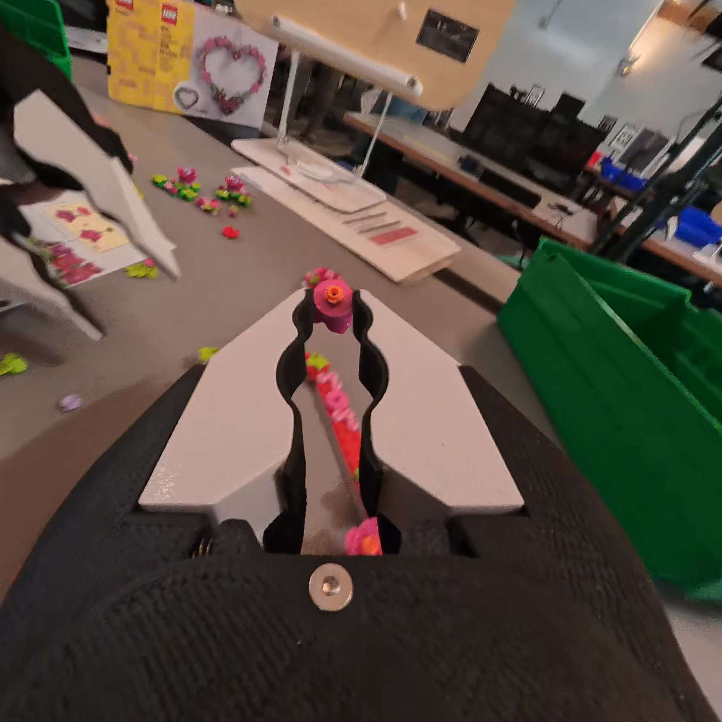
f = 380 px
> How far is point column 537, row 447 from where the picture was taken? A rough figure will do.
8 cm.
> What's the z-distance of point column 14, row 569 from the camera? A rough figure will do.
15 cm.
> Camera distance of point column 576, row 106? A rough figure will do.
438 cm.
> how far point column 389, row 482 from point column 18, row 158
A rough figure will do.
25 cm.
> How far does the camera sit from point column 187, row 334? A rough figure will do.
26 cm.
